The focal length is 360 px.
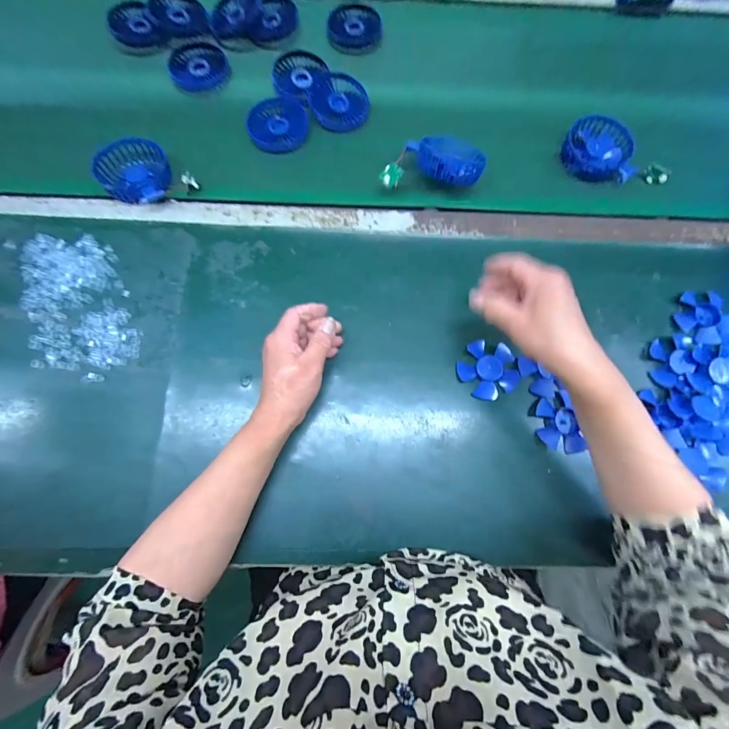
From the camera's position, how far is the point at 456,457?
0.405 metres

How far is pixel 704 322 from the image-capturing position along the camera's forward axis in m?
0.448

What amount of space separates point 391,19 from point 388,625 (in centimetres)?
77.9

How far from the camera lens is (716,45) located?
59.2 centimetres

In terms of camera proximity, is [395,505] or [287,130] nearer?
[395,505]

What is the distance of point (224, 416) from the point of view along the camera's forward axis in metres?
0.404

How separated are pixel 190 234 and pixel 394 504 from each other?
16.26 inches

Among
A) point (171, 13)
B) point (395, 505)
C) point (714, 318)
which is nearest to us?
point (395, 505)

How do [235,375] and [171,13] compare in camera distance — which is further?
[171,13]

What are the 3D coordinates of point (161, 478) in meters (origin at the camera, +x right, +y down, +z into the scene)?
(-0.225, 0.126, 0.395)

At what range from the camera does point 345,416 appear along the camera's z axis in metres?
0.414

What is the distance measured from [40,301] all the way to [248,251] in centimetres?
24.5

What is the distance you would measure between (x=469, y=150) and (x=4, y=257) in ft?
1.940

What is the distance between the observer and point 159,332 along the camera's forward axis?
42.3 centimetres

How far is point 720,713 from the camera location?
0.201 metres

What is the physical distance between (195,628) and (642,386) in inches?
21.21

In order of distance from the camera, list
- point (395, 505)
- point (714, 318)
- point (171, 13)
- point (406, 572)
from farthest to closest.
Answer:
point (171, 13) > point (714, 318) > point (395, 505) > point (406, 572)

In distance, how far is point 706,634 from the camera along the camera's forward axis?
9.39 inches

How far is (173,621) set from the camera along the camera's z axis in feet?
0.992

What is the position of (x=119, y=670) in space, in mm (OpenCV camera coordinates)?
(-171, 214, 248)

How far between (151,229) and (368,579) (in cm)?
47.0

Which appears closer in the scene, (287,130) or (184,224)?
(184,224)

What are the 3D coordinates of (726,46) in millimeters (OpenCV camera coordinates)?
(604, -531, 593)
